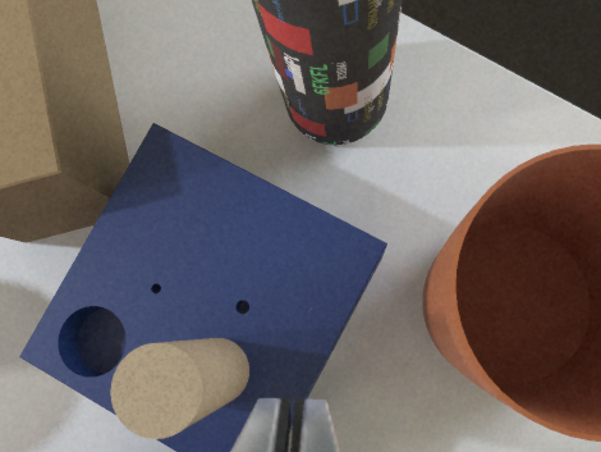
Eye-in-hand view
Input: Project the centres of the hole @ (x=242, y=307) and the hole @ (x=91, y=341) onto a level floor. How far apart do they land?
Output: around 2.6 in
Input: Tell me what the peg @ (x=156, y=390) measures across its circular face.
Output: around 1.1 in
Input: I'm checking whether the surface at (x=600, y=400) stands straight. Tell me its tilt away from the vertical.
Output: around 2 deg
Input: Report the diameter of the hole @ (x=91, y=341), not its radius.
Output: around 1.2 in
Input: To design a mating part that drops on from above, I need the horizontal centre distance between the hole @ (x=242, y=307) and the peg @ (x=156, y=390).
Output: around 1.1 in
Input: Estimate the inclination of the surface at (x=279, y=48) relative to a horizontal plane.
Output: around 89 deg
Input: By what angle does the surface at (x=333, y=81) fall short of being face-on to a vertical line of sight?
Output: around 90 deg
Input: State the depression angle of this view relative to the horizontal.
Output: around 78 deg
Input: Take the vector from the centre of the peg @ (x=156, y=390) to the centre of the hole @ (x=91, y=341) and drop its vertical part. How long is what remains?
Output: around 2.2 in
